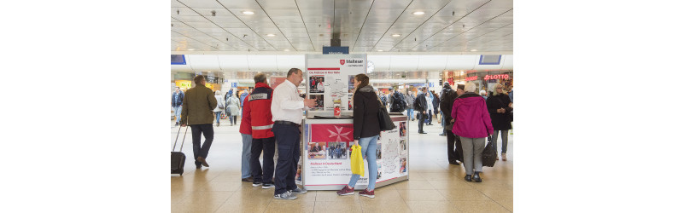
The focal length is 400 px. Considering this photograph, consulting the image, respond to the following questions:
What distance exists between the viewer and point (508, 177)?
5.44 meters

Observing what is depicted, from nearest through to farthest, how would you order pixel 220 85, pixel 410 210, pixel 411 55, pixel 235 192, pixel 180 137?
1. pixel 410 210
2. pixel 235 192
3. pixel 180 137
4. pixel 411 55
5. pixel 220 85

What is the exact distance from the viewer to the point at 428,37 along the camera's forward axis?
11.4 m

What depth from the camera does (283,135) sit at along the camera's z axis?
412 centimetres

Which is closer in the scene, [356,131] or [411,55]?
[356,131]

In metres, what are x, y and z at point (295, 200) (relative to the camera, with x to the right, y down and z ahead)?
(-0.49, 1.01, 4.25)

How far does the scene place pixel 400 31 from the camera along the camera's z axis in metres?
10.3

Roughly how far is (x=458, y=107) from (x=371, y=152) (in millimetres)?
1504

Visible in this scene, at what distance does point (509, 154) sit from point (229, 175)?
505 cm

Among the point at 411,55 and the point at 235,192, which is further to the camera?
the point at 411,55

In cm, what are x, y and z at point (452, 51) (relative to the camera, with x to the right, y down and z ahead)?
(422, -211, 1531)

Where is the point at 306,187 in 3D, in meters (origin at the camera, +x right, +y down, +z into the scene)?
(-0.41, 0.95, 4.68)

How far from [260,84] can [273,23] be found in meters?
4.77

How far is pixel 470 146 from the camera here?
5.16m

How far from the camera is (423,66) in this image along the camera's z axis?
18.5m

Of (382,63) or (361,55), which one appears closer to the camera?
(361,55)

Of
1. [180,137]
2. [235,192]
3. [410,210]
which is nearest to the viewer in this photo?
[410,210]

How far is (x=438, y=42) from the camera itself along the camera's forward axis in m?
12.5

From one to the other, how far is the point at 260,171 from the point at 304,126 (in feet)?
3.10

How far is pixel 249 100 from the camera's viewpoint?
4.76m

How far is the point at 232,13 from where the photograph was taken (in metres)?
8.02

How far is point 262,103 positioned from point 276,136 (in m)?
0.63

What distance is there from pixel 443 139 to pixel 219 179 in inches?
261
